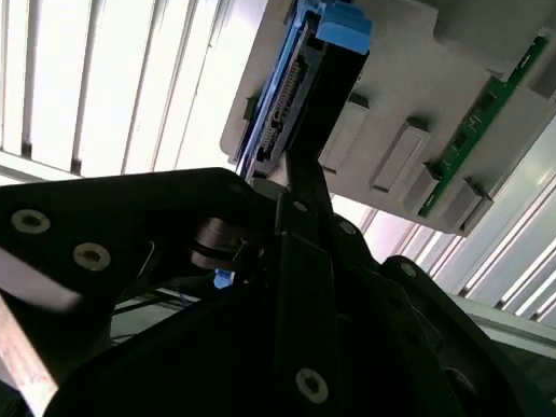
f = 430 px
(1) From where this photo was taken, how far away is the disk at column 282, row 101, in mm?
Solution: I'd estimate 149mm.
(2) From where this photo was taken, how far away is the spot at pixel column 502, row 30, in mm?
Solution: I'd estimate 142mm.
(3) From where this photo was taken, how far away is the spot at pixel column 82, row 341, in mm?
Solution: I'd estimate 72mm.
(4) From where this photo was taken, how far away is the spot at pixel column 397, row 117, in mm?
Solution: I'd estimate 301mm.
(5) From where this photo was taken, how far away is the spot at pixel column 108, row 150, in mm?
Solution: I'd estimate 331mm.
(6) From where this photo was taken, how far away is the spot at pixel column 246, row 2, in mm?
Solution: I'd estimate 272mm.
